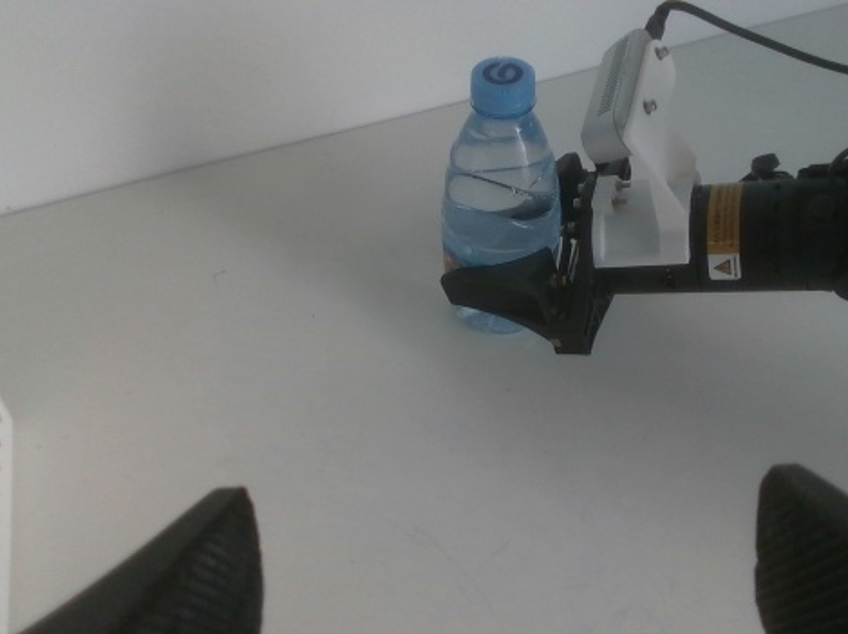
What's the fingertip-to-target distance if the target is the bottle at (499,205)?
12.0 inches.

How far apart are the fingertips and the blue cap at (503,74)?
12.0 inches.

